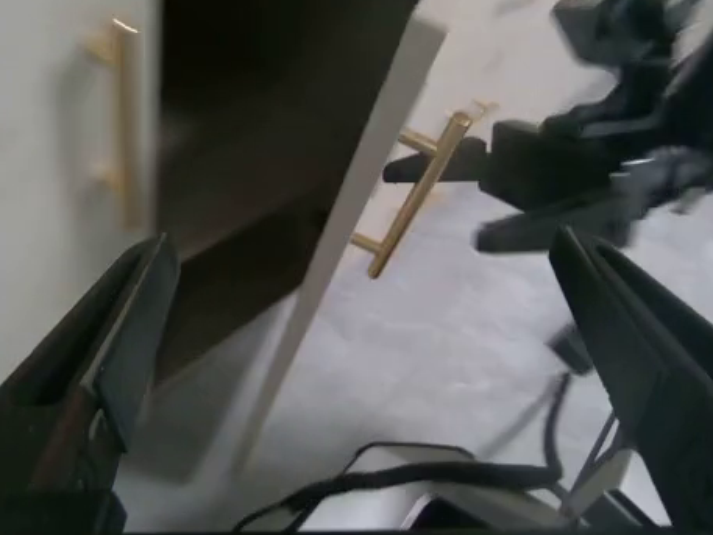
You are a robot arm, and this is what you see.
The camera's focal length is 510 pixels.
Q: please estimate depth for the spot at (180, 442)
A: Looking through the camera, the spot at (180, 442) is about 80.7 cm away.
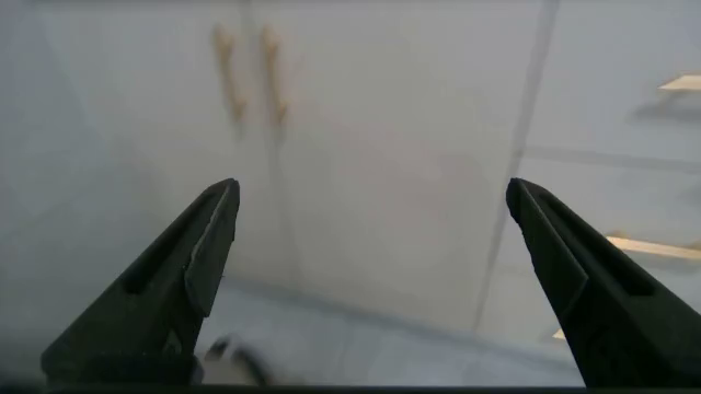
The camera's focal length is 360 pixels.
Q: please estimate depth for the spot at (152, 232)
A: Looking through the camera, the spot at (152, 232) is about 102.0 cm away.
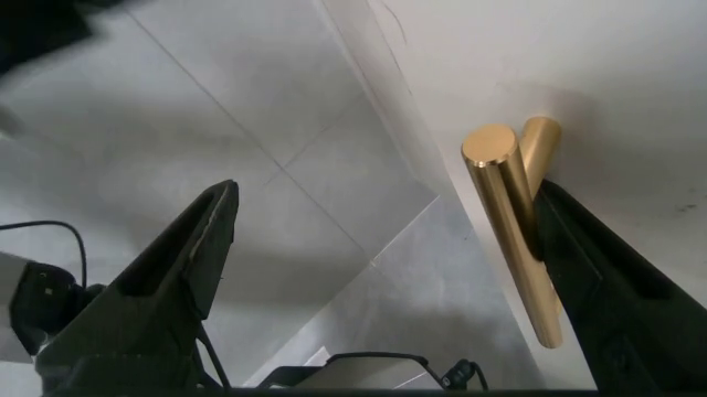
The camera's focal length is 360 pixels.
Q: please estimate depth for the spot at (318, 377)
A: Looking through the camera, the spot at (318, 377) is about 62.2 cm away.
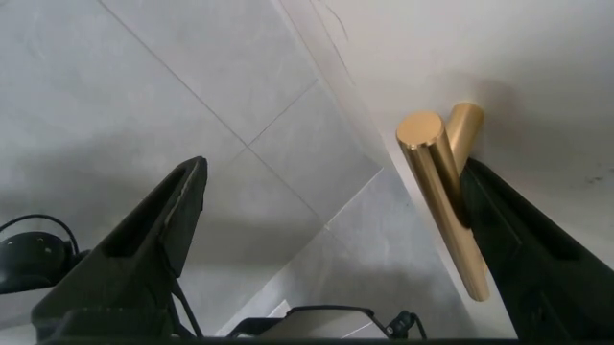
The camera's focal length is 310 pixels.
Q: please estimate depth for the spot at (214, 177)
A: Looking through the camera, the spot at (214, 177) is about 82.8 cm away.
